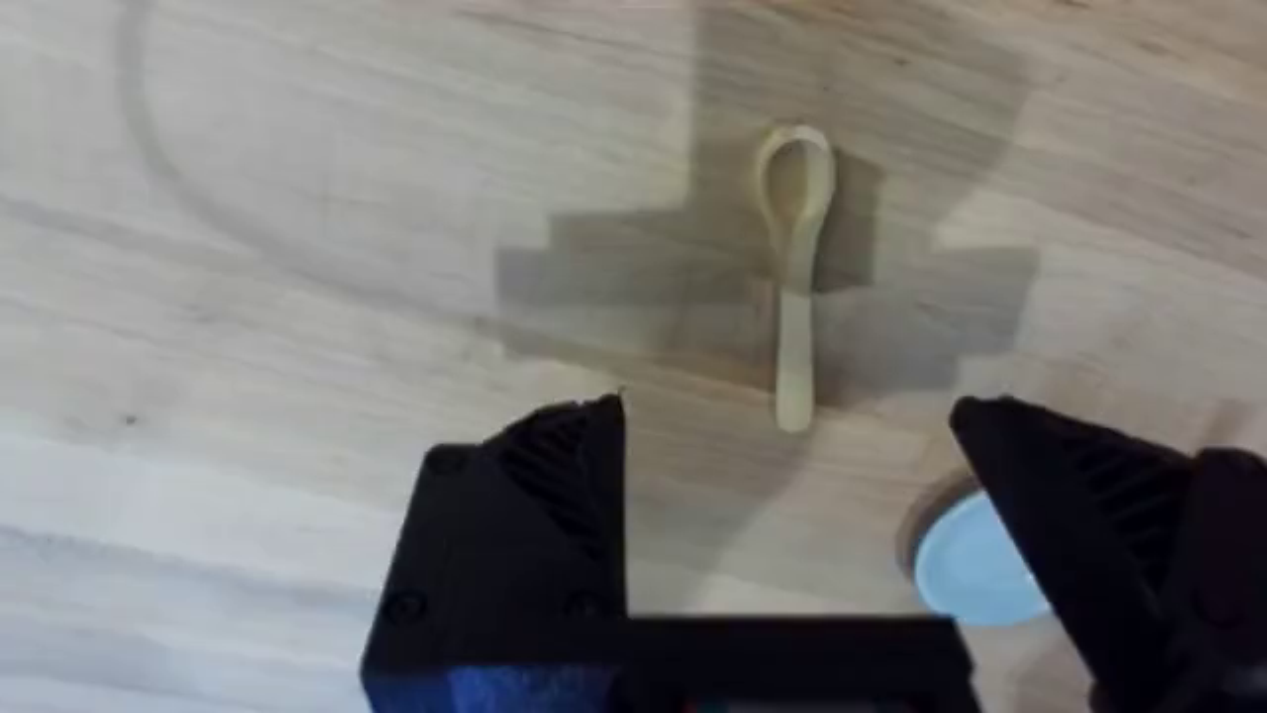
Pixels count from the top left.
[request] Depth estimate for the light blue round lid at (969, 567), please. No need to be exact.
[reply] about 31 cm
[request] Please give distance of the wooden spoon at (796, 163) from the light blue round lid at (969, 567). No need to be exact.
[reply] about 19 cm
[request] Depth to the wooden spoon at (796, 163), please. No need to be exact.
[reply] about 23 cm
